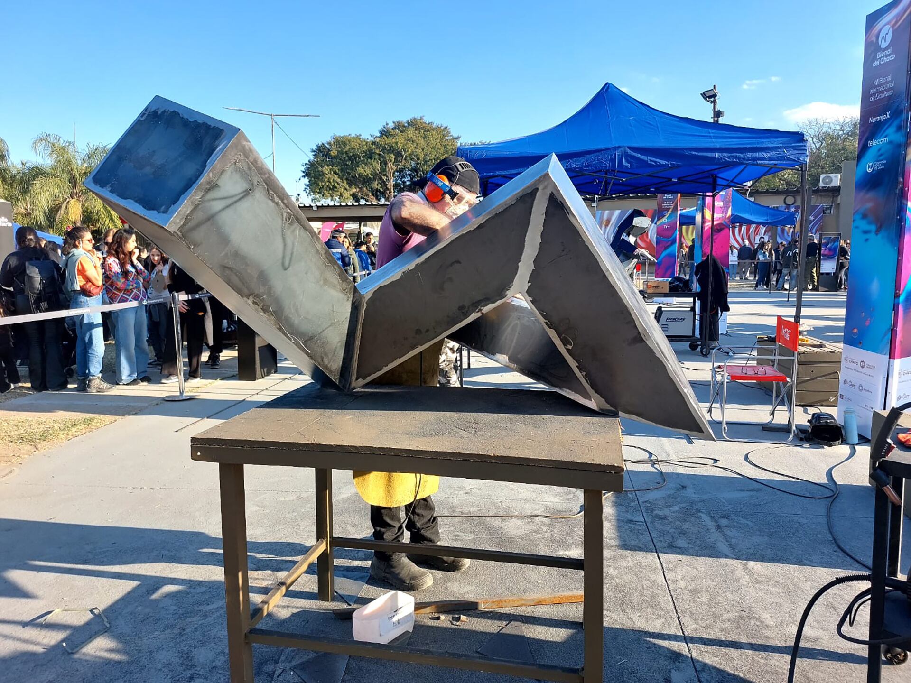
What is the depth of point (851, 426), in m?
4.801
